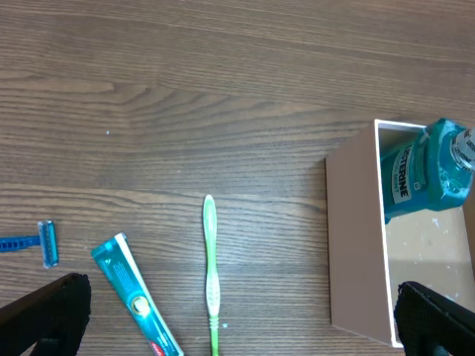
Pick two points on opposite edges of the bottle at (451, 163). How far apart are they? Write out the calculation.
Physical size ≈ 7.3 cm
Edge pixels: (441, 118), (461, 204)
Apparent size = √((461 - 441)² + (204 - 118)²) = 88 px
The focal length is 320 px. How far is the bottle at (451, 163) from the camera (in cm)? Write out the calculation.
Depth = focal length · physical size / apparent size = 320 · 7.3 / 88 = 26.5 cm
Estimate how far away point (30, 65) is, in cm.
34.7
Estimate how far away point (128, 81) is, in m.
0.364
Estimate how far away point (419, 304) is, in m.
0.083
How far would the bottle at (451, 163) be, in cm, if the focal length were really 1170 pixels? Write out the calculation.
Depth = focal length · physical size / apparent size = 1170 · 7.3 / 88 = 97.1 cm
